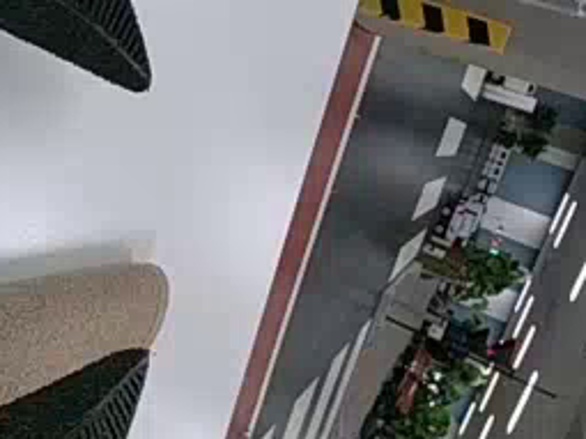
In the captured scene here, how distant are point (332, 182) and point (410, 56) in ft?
4.181

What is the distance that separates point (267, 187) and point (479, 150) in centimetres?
1095.9

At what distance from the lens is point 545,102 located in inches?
460.08

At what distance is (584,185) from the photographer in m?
10.468

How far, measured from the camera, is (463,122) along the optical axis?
7.329 metres

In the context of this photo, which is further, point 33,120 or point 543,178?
point 543,178

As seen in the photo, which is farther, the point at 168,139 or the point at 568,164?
the point at 568,164

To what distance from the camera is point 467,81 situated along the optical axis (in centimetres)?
642.1

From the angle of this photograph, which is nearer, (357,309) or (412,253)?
(357,309)

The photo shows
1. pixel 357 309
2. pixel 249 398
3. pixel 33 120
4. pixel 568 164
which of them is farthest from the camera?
pixel 568 164

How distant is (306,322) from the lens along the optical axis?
4041 mm

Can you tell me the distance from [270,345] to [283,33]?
323.5 centimetres

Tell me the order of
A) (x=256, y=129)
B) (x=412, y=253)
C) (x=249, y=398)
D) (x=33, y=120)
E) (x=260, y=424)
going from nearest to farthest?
(x=33, y=120) → (x=256, y=129) → (x=249, y=398) → (x=260, y=424) → (x=412, y=253)

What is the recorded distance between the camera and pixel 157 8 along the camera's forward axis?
282mm

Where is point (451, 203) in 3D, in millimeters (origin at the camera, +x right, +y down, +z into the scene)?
(3282, -333, 9994)

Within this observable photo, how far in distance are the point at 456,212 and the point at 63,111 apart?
941.4cm

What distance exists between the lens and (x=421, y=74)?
425.9cm

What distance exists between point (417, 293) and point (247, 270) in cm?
869.9

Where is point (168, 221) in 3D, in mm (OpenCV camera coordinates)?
(-87, 2, 366)

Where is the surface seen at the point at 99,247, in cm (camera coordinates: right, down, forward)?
(-11.6, 1.7, 31.6)

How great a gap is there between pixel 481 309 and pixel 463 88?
4217mm

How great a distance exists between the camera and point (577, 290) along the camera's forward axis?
741.2 cm

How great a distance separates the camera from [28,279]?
27.9 cm
